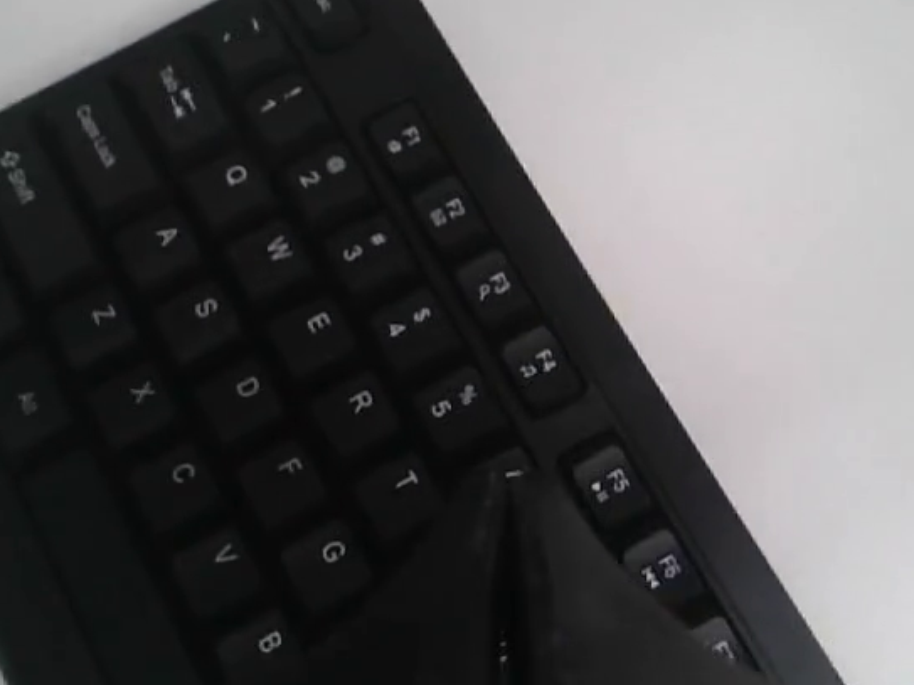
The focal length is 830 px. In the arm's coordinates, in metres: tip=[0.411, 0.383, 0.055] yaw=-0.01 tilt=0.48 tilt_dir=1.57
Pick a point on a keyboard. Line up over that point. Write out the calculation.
Keyboard: at (273, 292)
Spot straight below the gripper: (500, 539)
Gap right in the picture: about -0.048 m
Gap up in the picture: about 0.050 m
Picture right, in the arm's axes = (cos(yaw), sin(yaw)) = (cos(-0.01), sin(-0.01)) = (1.000, -0.010)
Picture up, in the arm's axes = (-sin(yaw), cos(yaw)) = (0.010, 1.000)
Move = gap right * picture right + gap up * picture up = -0.048 * (1.000, -0.010) + 0.050 * (0.010, 1.000) = (-0.048, 0.050) m
Target = tip + move = (0.411, 0.383) + (-0.048, 0.050) = (0.363, 0.433) m
Distance to move = sqrt((-0.048)^2 + 0.050^2) = 0.069 m
Already lined up (within 0.02 m)? 0.069 >= 0.02, so no
